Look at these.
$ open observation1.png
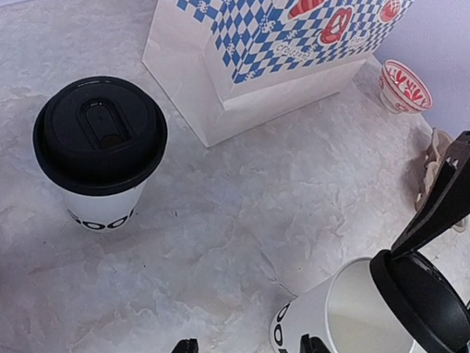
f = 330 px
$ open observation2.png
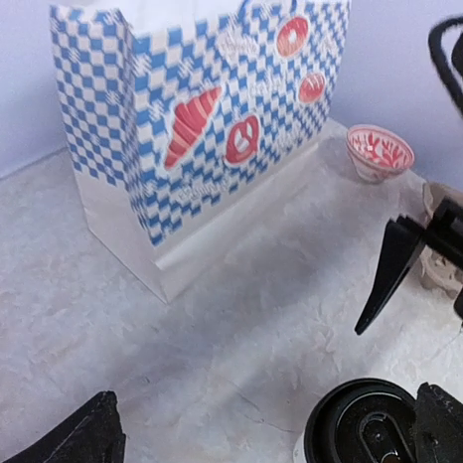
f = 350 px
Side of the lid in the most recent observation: right.
